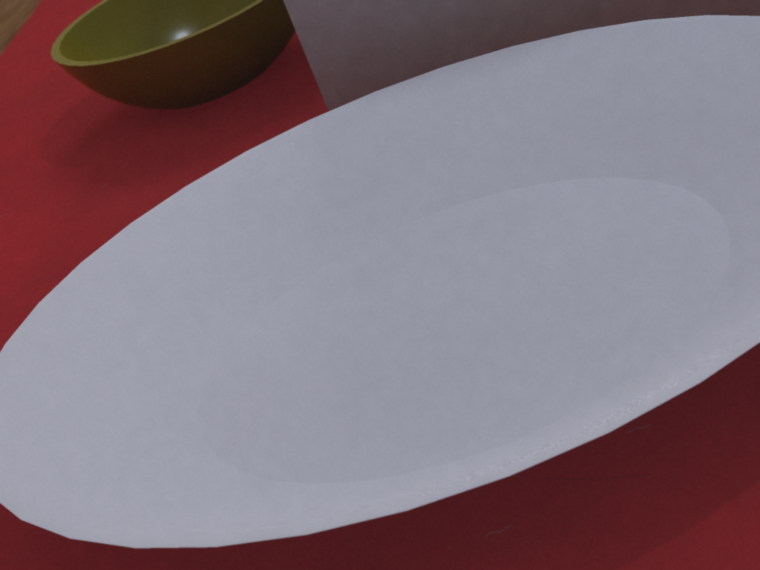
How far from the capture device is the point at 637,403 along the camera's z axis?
15.89 inches

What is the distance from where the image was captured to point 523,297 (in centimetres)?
49.6

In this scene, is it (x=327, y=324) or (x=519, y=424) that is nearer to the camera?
(x=519, y=424)

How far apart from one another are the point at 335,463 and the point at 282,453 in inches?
0.66

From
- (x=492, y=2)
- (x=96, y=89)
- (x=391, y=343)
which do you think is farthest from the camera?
(x=96, y=89)

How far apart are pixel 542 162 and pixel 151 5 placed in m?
0.245

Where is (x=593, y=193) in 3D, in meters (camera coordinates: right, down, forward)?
(0.051, -0.022, 0.532)

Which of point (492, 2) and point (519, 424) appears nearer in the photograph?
point (519, 424)

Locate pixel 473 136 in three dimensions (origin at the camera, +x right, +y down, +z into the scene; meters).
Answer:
(0.024, -0.038, 0.569)

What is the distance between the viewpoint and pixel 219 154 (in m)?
0.665

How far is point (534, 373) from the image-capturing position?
0.462 meters

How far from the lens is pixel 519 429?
0.444m

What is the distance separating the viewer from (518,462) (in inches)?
15.59

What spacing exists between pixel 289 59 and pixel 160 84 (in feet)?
0.164

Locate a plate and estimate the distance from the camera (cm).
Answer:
(402, 296), 52.0 cm

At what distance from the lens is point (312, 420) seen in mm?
481

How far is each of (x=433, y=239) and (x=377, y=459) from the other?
10.0 centimetres

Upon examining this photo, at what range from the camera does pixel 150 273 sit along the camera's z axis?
0.555 m
